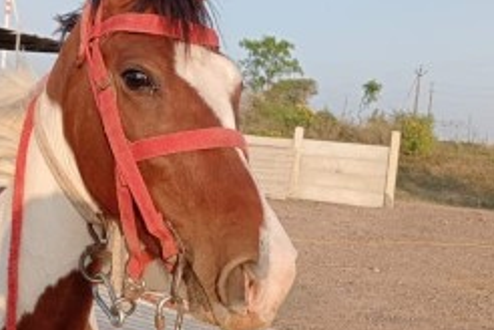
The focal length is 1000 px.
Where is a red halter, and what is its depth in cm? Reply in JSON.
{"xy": [151, 145], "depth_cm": 170.0}
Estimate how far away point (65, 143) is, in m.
1.892
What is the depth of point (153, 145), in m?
1.699
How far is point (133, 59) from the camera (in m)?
1.748
